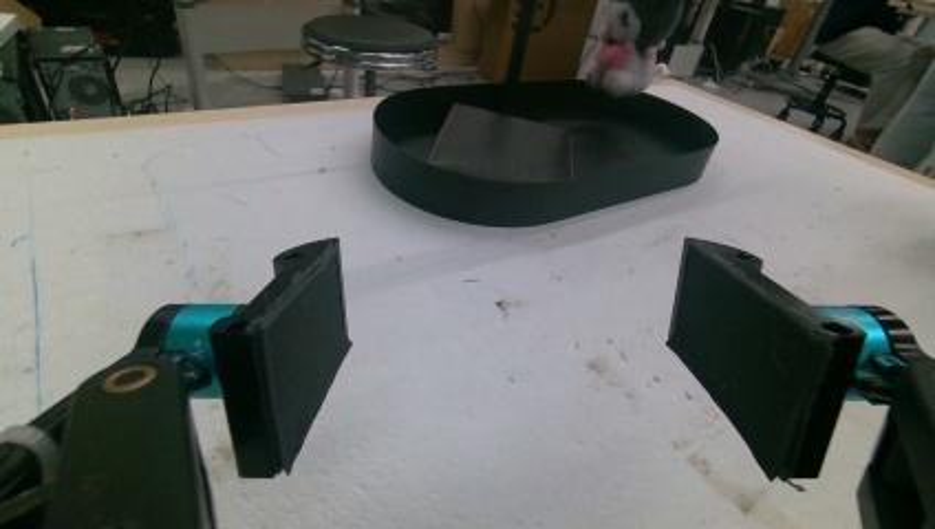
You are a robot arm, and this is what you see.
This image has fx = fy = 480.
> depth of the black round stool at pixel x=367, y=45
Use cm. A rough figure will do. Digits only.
101
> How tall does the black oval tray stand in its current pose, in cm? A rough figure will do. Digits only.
3
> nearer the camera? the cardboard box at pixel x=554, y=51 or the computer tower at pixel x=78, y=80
computer tower
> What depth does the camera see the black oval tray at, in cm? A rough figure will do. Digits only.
35
